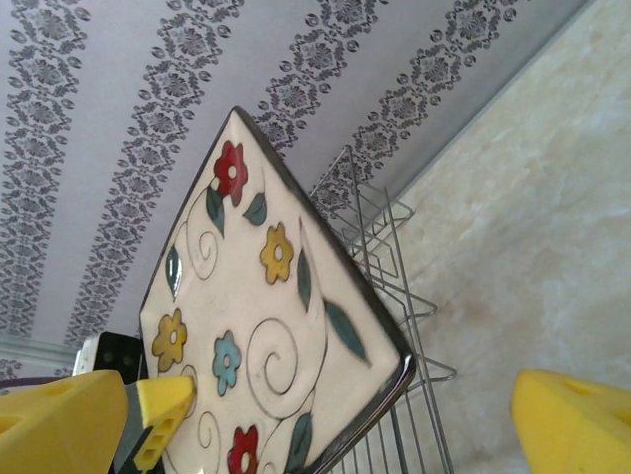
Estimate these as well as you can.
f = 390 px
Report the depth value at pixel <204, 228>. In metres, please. 0.282 metres
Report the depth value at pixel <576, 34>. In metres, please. 0.406 metres
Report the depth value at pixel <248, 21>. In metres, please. 0.433 metres
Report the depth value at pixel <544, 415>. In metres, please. 0.083 metres
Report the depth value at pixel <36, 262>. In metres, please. 0.702 metres
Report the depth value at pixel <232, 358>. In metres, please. 0.228 metres
